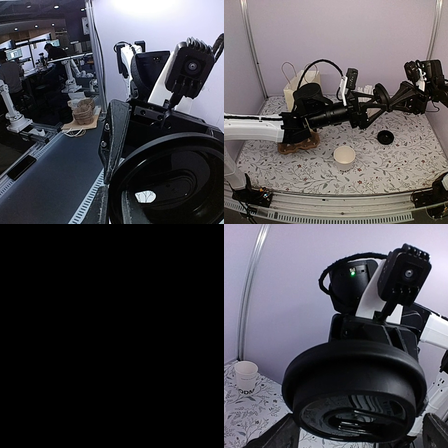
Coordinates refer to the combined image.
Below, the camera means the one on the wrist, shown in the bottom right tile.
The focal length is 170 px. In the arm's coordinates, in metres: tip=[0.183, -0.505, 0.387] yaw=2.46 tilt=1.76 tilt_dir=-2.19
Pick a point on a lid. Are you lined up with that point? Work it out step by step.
Lid: at (352, 386)
Going straight down, the gripper lands at: (360, 423)
Error right in the image ~ -0.015 m
Error up in the image ~ -0.019 m, after correcting for the viewing angle (in raw pixels, the point is above the landing spot)
Image right, in the arm's axes = (cos(yaw), sin(yaw)) = (cos(2.46), sin(2.46)) = (-0.777, 0.630)
Image up, in the arm's axes = (-sin(yaw), cos(yaw)) = (-0.630, -0.777)
Move = error right * image right + error up * image up = -0.015 * (-0.777, 0.630) + (-0.019) * (-0.630, -0.777) = (0.024, 0.005) m
Goal = tip + move = (0.183, -0.505) + (0.024, 0.005) = (0.207, -0.500) m
Length of the move = sqrt(0.024**2 + 0.005**2) = 0.025 m
Lined up (within 0.02 m)? 0.025 >= 0.02, so no
